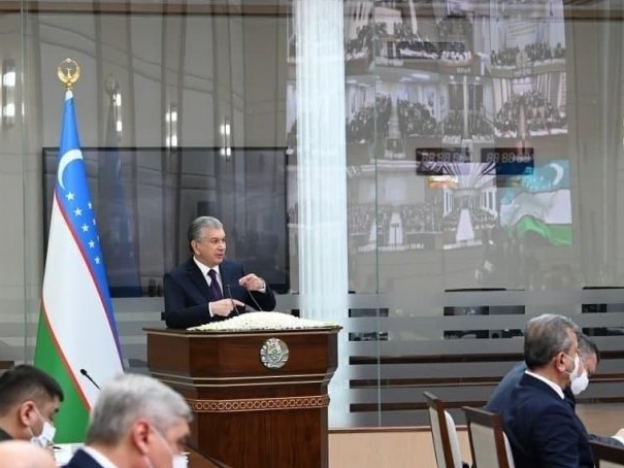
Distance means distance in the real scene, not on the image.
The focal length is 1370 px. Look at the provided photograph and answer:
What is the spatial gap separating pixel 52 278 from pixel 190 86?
3189 mm

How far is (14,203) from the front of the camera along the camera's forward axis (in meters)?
9.37

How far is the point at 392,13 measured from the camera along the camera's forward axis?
31.0 ft

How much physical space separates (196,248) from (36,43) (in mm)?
2980

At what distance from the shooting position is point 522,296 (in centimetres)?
955

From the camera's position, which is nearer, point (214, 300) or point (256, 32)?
point (214, 300)

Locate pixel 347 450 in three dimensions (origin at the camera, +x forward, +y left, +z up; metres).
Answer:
(9.05, -0.23, -1.43)

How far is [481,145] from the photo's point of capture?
978 centimetres

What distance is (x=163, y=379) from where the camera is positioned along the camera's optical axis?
657 centimetres

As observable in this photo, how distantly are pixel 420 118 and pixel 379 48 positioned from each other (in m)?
0.58

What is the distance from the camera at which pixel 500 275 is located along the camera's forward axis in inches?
385

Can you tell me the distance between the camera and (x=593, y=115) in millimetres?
10427

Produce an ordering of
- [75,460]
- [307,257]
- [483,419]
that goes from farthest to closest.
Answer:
[307,257], [483,419], [75,460]

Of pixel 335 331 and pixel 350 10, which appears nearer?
pixel 335 331

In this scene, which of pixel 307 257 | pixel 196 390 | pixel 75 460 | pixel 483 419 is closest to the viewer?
pixel 75 460

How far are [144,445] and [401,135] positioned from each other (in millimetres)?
6859

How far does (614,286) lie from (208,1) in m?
3.61

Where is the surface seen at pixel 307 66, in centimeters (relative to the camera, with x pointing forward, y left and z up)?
(935, 3, 114)

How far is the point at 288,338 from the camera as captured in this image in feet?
20.4

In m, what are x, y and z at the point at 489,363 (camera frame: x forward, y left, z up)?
(9.42, -1.22, -0.89)

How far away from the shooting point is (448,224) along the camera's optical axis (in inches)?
382

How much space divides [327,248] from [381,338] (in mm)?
709
